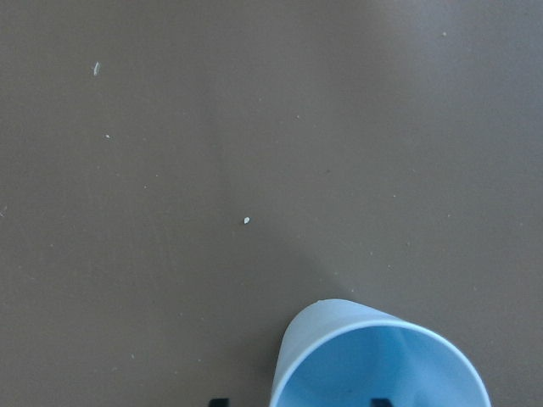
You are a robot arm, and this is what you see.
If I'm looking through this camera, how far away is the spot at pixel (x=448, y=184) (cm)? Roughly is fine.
22 centimetres
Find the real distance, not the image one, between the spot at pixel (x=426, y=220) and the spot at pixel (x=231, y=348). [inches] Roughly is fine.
5 inches
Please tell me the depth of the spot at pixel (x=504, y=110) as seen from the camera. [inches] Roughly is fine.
9 inches
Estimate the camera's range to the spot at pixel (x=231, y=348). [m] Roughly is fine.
0.21 metres
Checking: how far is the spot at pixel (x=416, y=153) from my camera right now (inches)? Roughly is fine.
9 inches
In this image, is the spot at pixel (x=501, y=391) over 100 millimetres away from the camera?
Yes
